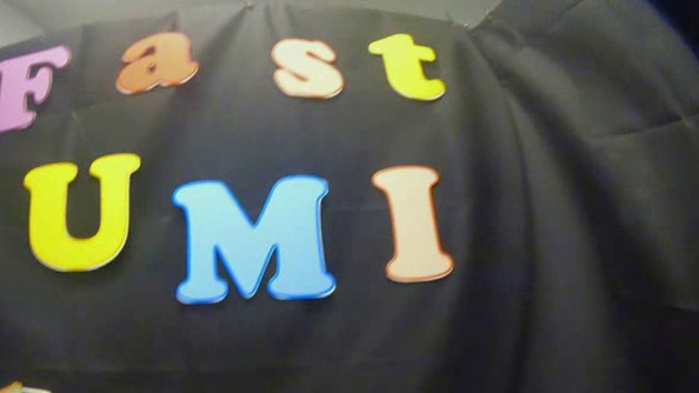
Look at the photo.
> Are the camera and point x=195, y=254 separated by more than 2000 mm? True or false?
False
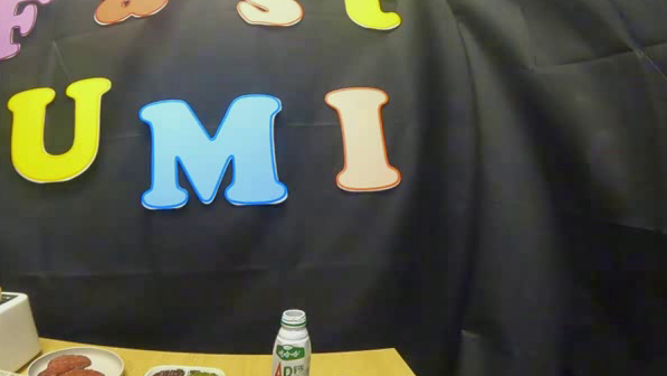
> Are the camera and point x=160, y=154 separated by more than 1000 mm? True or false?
False
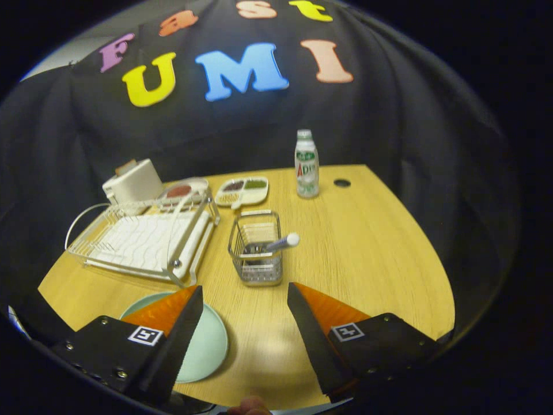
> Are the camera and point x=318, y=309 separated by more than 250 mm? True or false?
False
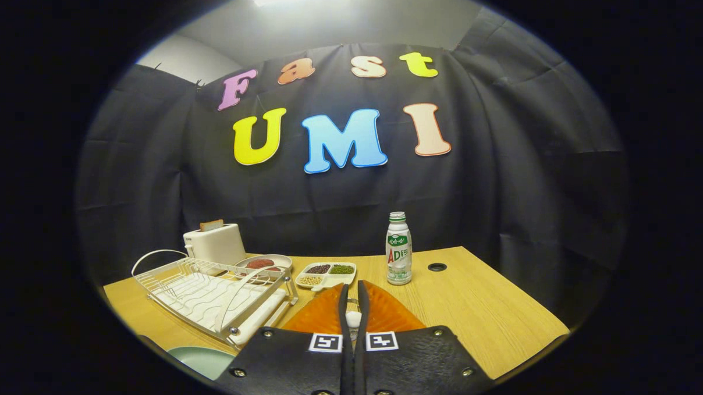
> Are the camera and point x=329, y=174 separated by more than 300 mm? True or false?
True
